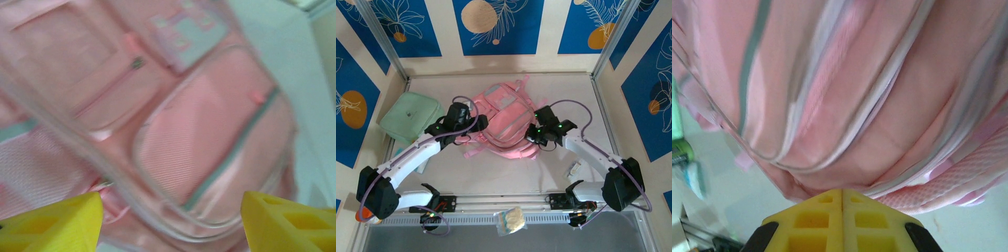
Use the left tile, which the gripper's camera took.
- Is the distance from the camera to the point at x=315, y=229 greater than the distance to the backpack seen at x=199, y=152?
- No
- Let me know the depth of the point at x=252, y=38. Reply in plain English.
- The camera is separated from the point at x=252, y=38 by 465 millimeters.
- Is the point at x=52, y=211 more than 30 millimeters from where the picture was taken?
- Yes
